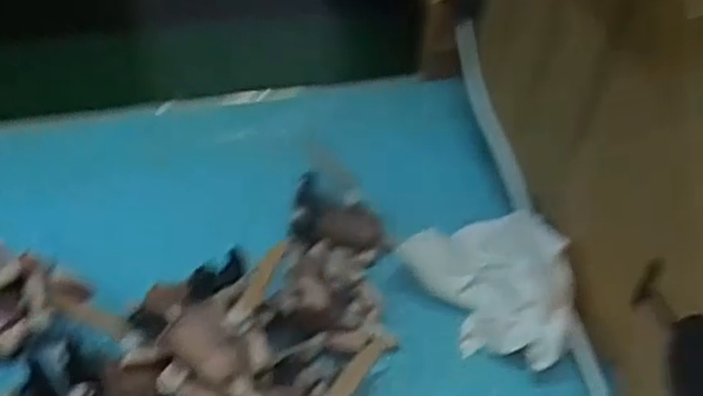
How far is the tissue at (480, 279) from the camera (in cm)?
35.3
